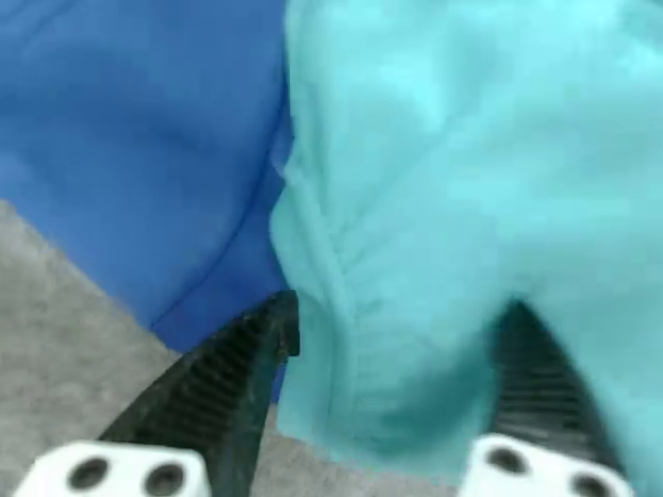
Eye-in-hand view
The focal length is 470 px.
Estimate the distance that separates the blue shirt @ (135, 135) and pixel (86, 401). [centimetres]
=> 11.1 centimetres
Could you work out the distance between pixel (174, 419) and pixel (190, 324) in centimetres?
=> 9.0 centimetres
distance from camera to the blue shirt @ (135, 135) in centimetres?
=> 14.7 centimetres
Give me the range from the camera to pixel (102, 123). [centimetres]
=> 14.6 centimetres
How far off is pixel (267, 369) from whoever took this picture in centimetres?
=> 11.2 centimetres
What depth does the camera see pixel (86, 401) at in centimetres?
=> 18.9 centimetres
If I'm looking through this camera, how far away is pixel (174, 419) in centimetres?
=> 8.7 centimetres
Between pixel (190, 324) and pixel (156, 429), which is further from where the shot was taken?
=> pixel (190, 324)
